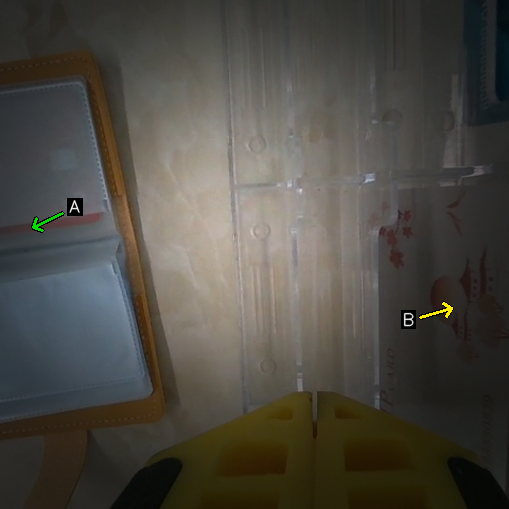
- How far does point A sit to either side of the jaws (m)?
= left: 0.115
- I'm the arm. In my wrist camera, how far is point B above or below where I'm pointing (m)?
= up: 0.015
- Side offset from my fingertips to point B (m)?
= right: 0.036
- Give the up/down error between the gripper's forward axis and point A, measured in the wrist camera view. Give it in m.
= up: 0.009
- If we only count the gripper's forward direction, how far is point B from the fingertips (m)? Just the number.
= 0.021
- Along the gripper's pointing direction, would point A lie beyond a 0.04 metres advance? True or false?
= true
